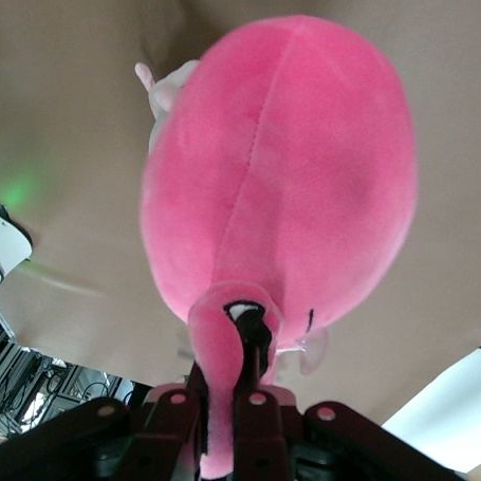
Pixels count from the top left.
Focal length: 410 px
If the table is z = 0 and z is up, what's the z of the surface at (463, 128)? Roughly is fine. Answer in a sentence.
Its height is 0 mm.

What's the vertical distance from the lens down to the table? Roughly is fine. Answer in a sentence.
The camera is at 454 mm.

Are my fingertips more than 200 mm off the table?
yes

